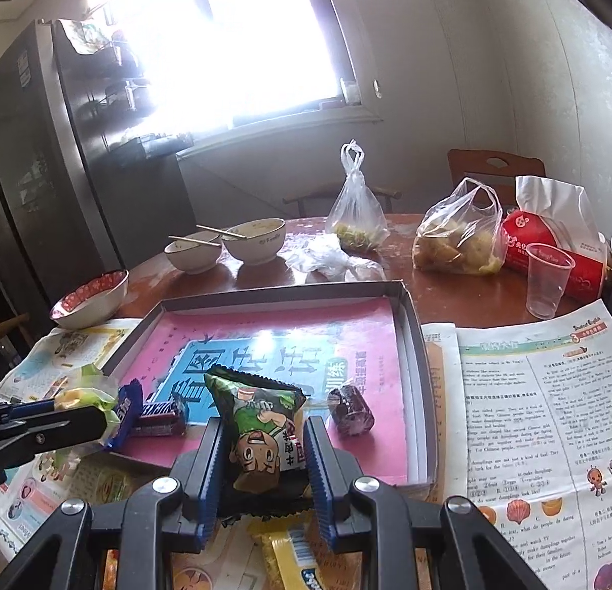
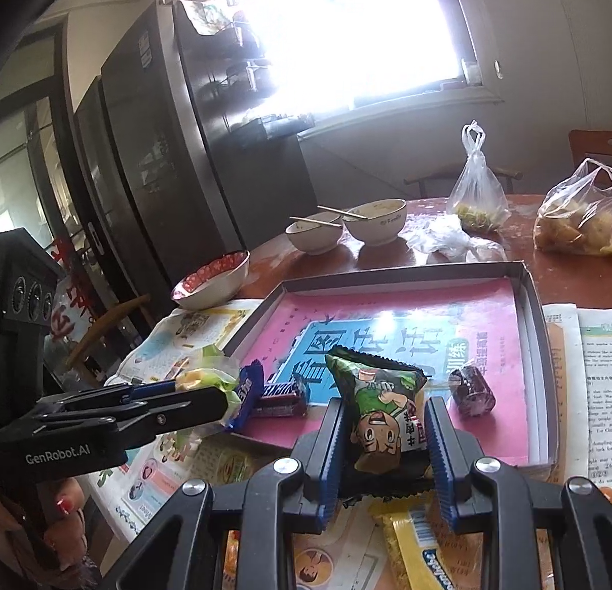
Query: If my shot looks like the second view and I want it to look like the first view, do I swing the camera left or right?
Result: right
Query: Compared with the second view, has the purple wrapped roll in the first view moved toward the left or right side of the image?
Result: left
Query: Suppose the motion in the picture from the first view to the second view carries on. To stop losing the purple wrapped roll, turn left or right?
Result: right
